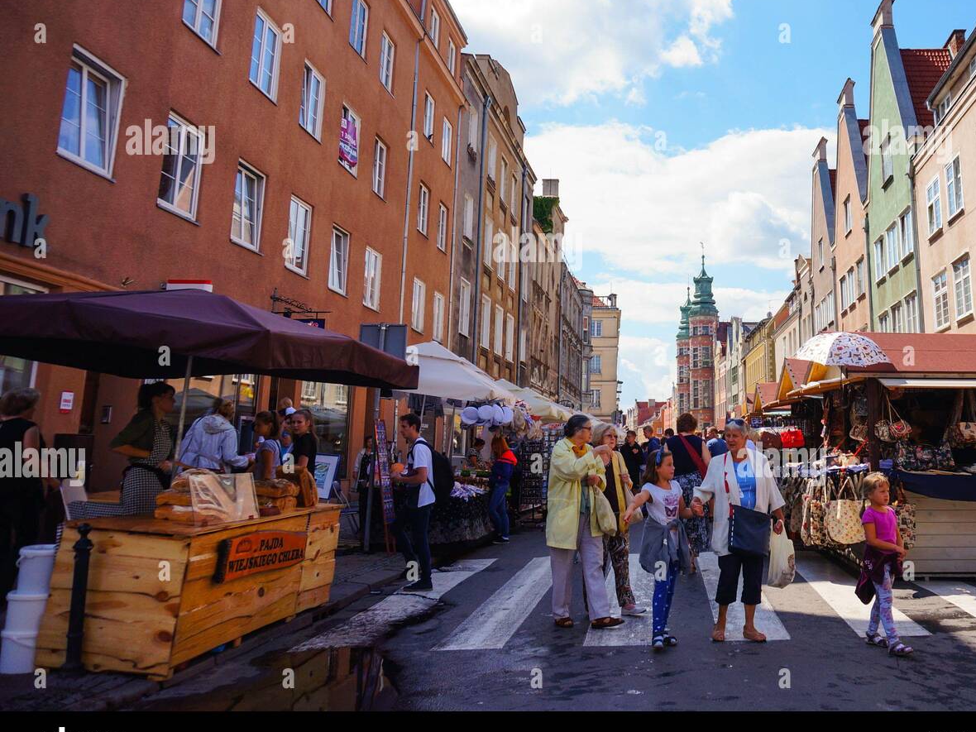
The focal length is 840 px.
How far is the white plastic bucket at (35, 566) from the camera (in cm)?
578.9
